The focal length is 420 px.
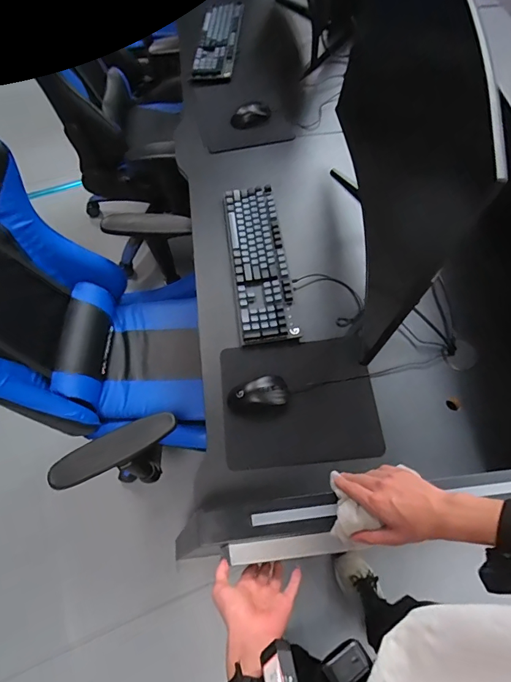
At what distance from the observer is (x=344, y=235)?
1050 millimetres

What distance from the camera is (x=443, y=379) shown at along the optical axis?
0.86m

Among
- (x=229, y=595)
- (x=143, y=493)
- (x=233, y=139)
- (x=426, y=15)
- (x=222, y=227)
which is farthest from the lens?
(x=143, y=493)

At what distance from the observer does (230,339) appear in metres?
0.88

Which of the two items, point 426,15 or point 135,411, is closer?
point 426,15

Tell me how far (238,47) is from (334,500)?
1328mm

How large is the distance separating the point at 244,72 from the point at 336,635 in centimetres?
165.6

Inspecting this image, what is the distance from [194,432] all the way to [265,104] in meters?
0.89

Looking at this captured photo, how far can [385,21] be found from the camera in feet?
2.74

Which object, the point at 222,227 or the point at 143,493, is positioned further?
the point at 143,493

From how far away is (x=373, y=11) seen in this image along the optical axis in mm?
844

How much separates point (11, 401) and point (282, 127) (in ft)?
3.14

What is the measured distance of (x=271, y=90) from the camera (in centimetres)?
117.5

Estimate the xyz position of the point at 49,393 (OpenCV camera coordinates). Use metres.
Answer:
(-0.442, 0.113, 0.906)

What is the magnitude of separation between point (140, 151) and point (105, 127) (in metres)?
0.12

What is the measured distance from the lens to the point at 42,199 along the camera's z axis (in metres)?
1.75

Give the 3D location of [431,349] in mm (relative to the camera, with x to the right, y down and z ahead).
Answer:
(362, 18, 869)

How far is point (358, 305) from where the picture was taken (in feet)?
2.99

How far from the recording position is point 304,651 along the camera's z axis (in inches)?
44.80

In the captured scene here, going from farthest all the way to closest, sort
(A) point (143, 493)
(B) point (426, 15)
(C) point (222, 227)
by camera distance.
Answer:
(A) point (143, 493) > (C) point (222, 227) > (B) point (426, 15)

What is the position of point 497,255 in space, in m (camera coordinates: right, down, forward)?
(0.453, -0.159, 0.791)

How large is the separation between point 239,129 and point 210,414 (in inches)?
30.88
